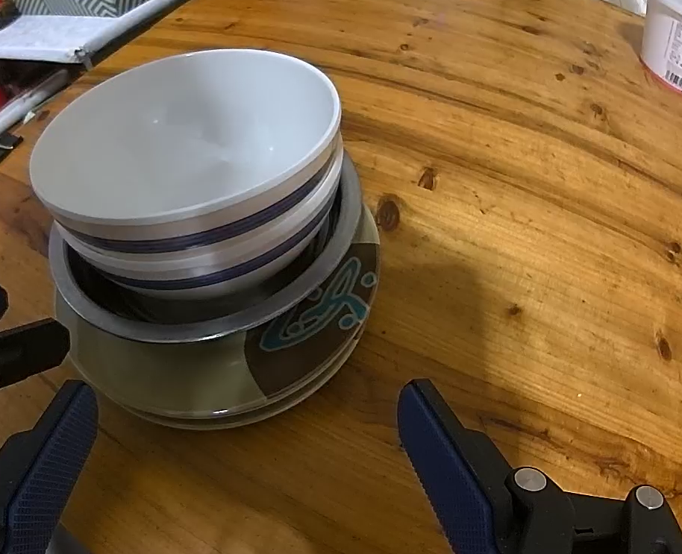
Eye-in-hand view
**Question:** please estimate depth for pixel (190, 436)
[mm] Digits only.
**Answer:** 180

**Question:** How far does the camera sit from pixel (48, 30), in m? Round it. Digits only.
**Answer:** 0.46

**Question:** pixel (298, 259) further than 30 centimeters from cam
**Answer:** nope

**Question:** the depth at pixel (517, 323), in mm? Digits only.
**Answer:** 212

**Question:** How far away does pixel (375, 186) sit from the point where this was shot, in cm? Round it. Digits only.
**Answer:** 26

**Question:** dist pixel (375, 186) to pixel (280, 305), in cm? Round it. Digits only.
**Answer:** 14

